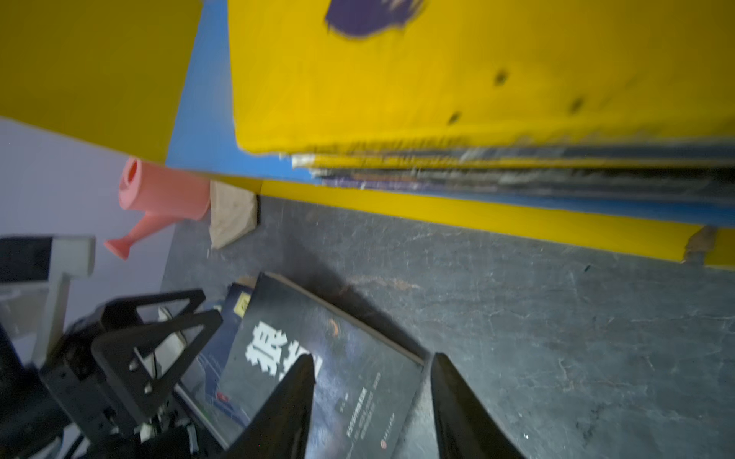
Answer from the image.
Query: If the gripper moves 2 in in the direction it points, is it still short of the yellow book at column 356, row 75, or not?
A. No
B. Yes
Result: A
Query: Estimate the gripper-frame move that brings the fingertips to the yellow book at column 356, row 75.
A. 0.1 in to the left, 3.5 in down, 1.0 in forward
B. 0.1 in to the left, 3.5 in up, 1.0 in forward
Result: B
